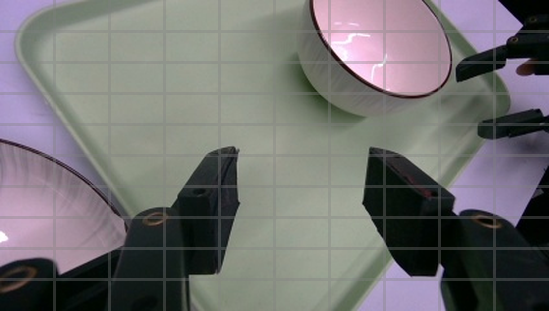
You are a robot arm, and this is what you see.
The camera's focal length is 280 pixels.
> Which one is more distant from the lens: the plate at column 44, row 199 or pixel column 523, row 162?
Pixel column 523, row 162
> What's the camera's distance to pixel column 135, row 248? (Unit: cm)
6.0 cm
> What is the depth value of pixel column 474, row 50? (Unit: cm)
31.2 cm
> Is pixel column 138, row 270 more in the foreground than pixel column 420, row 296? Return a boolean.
True
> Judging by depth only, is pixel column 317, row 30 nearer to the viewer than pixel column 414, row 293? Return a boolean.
True
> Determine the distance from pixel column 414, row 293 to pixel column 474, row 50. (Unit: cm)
27.2 cm
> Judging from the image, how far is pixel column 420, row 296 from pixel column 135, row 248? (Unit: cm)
21.4 cm
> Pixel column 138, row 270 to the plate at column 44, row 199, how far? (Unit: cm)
12.3 cm
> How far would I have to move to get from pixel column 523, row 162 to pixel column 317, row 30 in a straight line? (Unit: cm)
28.6 cm
